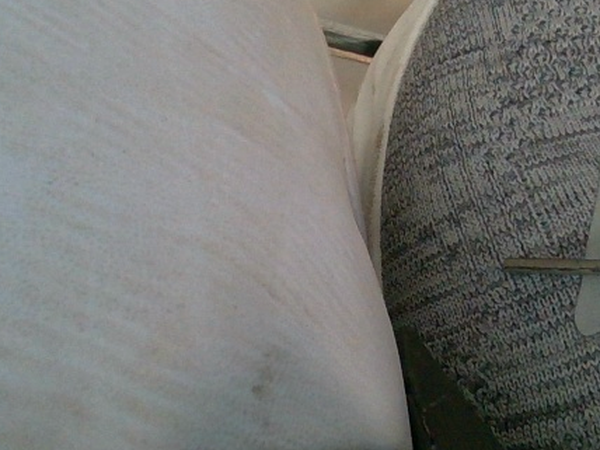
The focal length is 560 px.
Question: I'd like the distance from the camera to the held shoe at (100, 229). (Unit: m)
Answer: 0.058 metres, roughly.

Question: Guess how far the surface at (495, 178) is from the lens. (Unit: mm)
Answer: Approximately 98 millimetres.

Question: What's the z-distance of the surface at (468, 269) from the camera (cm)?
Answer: Maybe 9.5 centimetres.

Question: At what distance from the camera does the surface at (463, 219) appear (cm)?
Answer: Estimated at 9.8 centimetres.

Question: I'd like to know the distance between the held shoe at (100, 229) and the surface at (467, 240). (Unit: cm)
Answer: Looks like 6.3 centimetres.

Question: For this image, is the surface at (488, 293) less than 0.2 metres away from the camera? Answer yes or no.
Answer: yes

